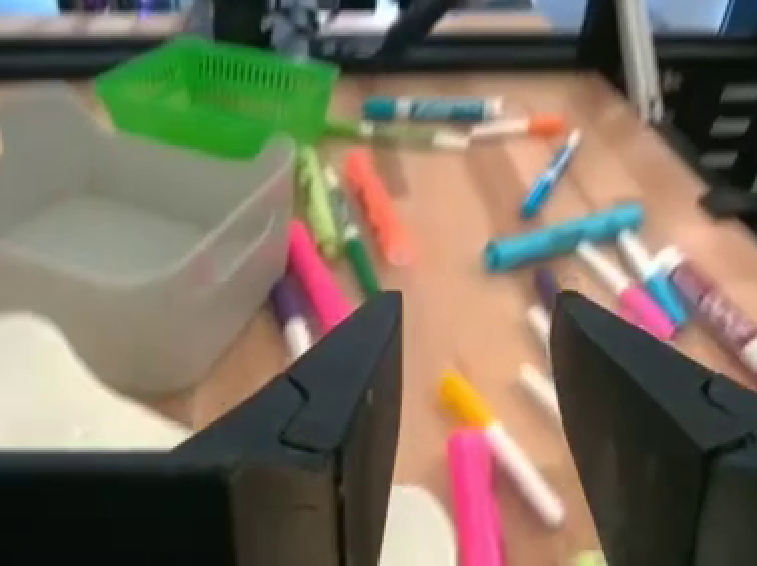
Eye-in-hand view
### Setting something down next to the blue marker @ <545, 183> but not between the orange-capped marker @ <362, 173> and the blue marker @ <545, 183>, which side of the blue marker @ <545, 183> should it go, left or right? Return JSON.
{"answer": "right"}

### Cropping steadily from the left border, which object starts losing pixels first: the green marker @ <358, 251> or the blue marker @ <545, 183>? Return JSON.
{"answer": "the green marker"}

